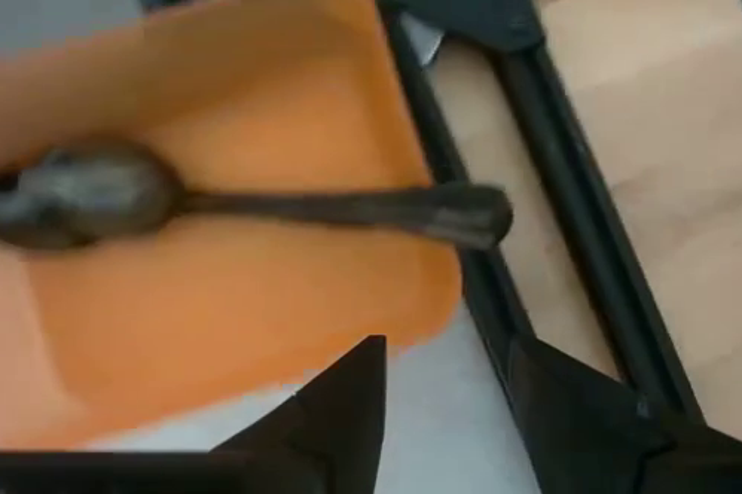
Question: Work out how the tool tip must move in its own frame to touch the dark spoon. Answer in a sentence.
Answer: Measured from the fingertips in the gripper frame, the dark spoon lies 9.0 centimetres to the left, 0.9 centimetres up and 11.5 centimetres forward.

